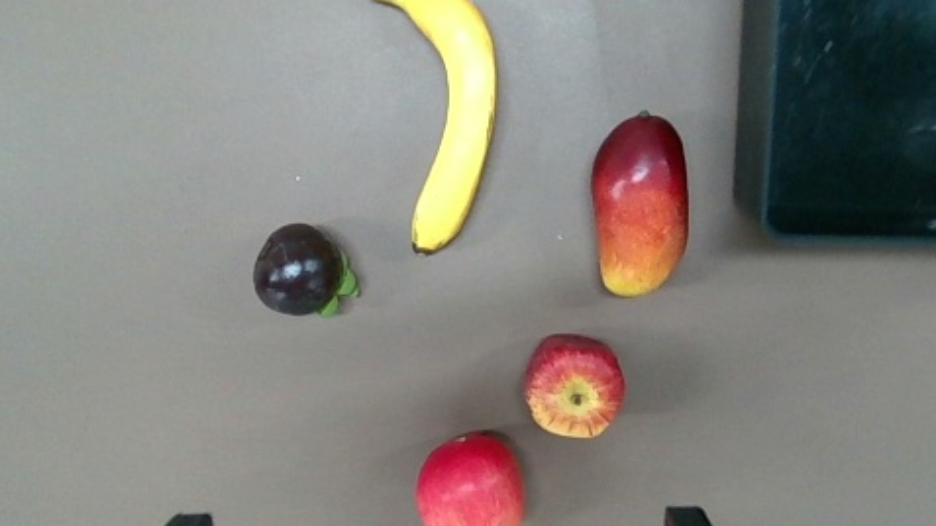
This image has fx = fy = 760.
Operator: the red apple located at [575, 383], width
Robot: ~0.066 metres
